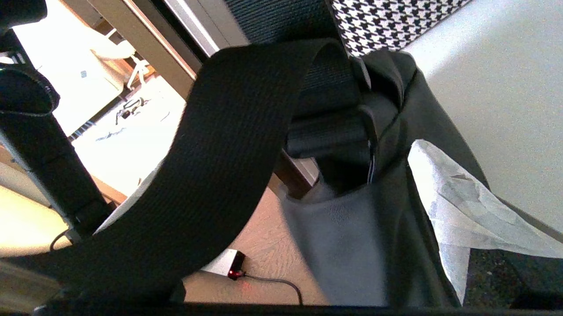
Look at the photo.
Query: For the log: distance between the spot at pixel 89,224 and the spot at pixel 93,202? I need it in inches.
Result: 1.4
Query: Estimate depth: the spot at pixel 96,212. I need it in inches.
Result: 17.5
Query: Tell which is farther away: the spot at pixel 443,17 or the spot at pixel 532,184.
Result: spot at pixel 443,17
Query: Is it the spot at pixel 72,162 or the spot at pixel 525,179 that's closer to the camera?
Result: spot at pixel 525,179
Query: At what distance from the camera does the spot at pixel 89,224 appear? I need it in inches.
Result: 17.2
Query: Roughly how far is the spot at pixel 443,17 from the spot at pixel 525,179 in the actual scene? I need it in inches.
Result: 10.4
